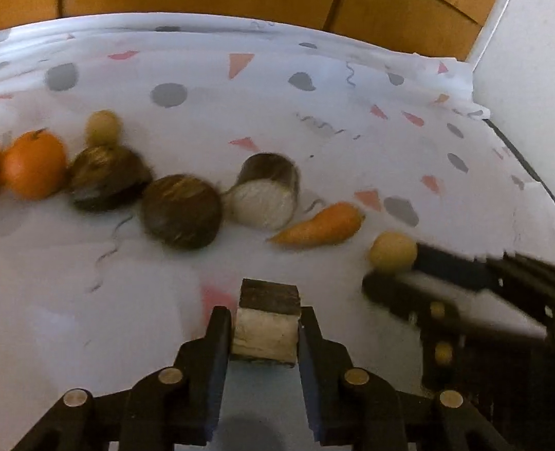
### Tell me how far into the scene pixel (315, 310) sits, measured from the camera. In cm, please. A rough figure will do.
15 cm

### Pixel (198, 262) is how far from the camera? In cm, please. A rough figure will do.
15 cm

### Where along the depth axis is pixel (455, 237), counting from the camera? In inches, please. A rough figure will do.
9 in

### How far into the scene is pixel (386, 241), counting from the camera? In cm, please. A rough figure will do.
17 cm

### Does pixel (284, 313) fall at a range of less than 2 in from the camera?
no

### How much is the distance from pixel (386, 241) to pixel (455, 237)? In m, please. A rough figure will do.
0.09 m

